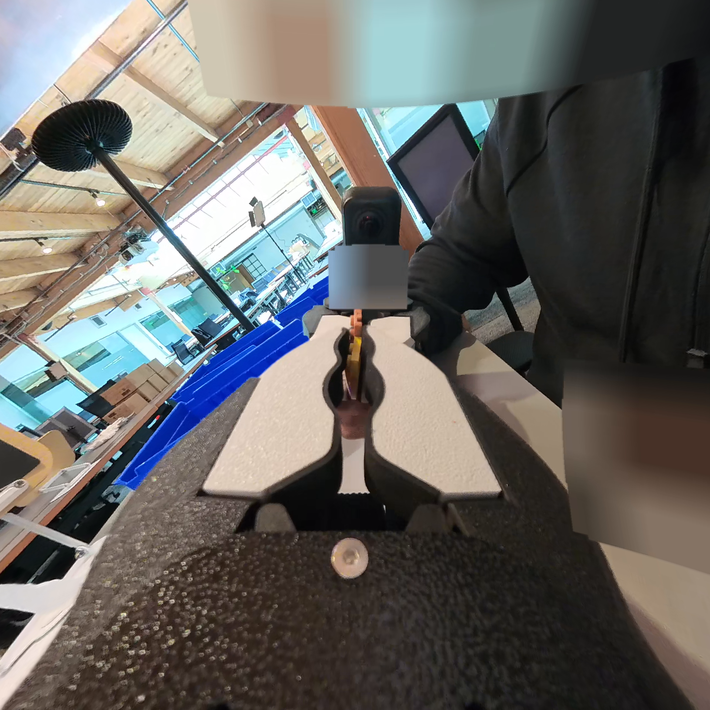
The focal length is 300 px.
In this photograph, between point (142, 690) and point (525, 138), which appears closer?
point (142, 690)

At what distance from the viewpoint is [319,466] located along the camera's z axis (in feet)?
0.22

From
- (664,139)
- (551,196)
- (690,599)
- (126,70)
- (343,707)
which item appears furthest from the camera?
(126,70)

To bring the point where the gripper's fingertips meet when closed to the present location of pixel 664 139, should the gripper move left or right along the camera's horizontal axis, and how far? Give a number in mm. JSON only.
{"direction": "right", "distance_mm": 176}

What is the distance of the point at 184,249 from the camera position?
4.909ft

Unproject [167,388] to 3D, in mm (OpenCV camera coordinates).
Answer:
(-1592, 288, 2531)

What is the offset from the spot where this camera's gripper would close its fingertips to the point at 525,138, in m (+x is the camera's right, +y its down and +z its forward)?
(0.161, -0.193, 0.137)

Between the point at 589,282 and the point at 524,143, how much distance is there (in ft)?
0.49

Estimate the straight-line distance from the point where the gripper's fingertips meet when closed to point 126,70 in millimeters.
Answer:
4638

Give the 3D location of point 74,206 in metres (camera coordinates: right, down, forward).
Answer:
(-4.358, -2.304, 4.635)

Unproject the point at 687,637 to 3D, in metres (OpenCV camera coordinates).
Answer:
(0.129, 0.110, 0.116)

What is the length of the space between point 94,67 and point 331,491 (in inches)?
178.50

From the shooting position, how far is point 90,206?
190.00 inches

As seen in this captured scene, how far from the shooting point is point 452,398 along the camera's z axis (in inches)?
3.44

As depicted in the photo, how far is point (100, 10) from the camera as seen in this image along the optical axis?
4.803 ft

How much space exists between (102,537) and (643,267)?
83.5 centimetres

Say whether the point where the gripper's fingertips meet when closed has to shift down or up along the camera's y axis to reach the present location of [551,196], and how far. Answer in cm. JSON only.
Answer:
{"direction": "up", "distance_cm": 13.2}

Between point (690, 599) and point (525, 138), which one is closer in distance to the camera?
point (690, 599)

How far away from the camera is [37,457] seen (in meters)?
0.50

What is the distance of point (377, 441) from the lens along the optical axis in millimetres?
74

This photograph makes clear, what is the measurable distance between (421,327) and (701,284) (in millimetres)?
150

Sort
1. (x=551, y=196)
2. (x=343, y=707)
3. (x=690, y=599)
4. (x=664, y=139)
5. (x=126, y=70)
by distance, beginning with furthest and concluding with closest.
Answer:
(x=126, y=70)
(x=551, y=196)
(x=664, y=139)
(x=690, y=599)
(x=343, y=707)

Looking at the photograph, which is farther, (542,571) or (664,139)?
(664,139)

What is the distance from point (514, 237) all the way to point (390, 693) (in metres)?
0.40

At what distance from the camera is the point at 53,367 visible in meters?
4.64

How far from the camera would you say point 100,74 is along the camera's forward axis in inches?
113.22

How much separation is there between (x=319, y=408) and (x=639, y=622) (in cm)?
16.7
